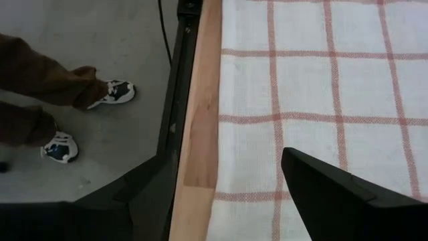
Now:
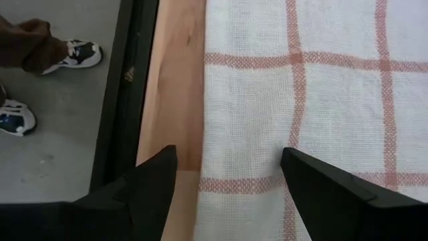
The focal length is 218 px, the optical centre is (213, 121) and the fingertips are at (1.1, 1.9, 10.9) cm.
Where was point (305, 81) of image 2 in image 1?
[282, 131]
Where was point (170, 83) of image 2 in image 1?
[198, 134]
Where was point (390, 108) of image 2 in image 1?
[343, 148]
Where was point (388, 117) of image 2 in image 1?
[341, 154]
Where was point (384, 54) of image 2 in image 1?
[338, 111]
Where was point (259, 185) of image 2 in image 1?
[253, 197]
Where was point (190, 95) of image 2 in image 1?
[209, 142]
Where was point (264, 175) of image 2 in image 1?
[257, 191]
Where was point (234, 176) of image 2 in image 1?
[237, 191]
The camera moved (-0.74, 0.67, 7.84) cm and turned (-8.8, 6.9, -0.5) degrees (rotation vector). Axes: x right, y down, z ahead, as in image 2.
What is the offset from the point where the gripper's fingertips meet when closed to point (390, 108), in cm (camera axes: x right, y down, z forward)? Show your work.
Match in image 1: (343, 148)
Lens distortion: small
Without the rotation = (343, 148) rotated by (8.8, -6.9, 0.5) degrees = (309, 115)
Disparity in x = 309 - 390 = -81 px
Pixels from centre = 309 - 213 = 96 px
Depth = (focal length × move right - pixels from centre × move ahead) / disparity = (218 × (-0.74) - 96 × 7.84) / (-81) = (-161.32 - 752.64) / (-81) = -913.96 / (-81) = 11.3 cm
Right of the camera = (x - centre x) × depth / focal length = (390 - 213) × 11.3 / 218 = 9.2 cm
Down from the camera = (y - centre y) × depth / focal length = (108 - 121) × 11.3 / 218 = -0.7 cm
From the fingertips = (right, down, depth) - fingertips = (9.2, -0.7, 11.3) - (1.1, 1.9, 10.9) = (8.1, -2.6, 0.4) cm
Is that point where the fingertips would close? no
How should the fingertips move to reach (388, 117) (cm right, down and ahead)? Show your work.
Match in image 1: (341, 154)
Lens distortion: small
Without the rotation = (341, 154) rotated by (8.8, -6.9, 0.5) degrees = (307, 120)
Disparity in x = 307 - 388 = -81 px
Pixels from centre = 307 - 213 = 94 px
Depth = (focal length × move right - pixels from centre × move ahead) / disparity = (218 × (-0.74) - 94 × 7.84) / (-81) = (-161.32 - 736.96) / (-81) = -898.28 / (-81) = 11.1 cm
Right of the camera = (x - centre x) × depth / focal length = (388 - 213) × 11.1 / 218 = 8.9 cm
Down from the camera = (y - centre y) × depth / focal length = (117 - 121) × 11.1 / 218 = -0.2 cm
From the fingertips = (right, down, depth) - fingertips = (8.9, -0.2, 11.1) - (1.1, 1.9, 10.9) = (7.8, -2.1, 0.2) cm
Is that point where the fingertips would close? no
